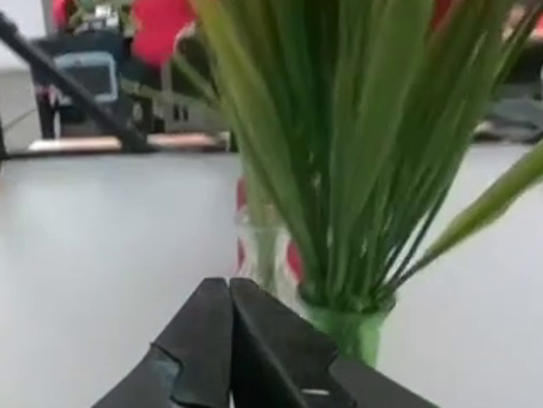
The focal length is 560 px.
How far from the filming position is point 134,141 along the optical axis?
0.73 metres

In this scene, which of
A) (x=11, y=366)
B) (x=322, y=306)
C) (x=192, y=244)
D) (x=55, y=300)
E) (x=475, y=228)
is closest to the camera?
(x=475, y=228)

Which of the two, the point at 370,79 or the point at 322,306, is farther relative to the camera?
the point at 322,306

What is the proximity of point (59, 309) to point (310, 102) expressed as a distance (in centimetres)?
33.9

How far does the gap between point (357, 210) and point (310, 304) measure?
0.155ft

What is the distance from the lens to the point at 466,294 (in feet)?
1.49

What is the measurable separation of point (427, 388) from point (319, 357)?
30.9 centimetres

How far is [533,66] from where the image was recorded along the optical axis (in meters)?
3.15

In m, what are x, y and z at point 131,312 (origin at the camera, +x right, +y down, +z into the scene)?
(-0.110, 0.085, 0.419)

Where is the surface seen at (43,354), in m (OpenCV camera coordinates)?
(-0.161, 0.106, 0.370)

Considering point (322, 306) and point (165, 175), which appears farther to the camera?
point (165, 175)

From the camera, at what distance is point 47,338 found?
0.39 meters

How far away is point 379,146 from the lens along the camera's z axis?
156 millimetres

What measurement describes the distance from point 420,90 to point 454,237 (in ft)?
0.15

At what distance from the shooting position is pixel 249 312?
88mm

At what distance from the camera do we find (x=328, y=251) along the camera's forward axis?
0.604 ft

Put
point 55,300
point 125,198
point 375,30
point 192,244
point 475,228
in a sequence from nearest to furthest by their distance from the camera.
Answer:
point 375,30, point 475,228, point 55,300, point 192,244, point 125,198

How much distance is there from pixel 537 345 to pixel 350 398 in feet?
1.25

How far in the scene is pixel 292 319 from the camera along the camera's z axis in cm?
8.6

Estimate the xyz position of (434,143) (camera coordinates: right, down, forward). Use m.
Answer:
(0.043, -0.017, 0.161)

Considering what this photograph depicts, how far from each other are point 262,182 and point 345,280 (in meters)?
0.04

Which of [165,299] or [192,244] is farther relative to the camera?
[192,244]

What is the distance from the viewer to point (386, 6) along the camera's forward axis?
12.8 centimetres
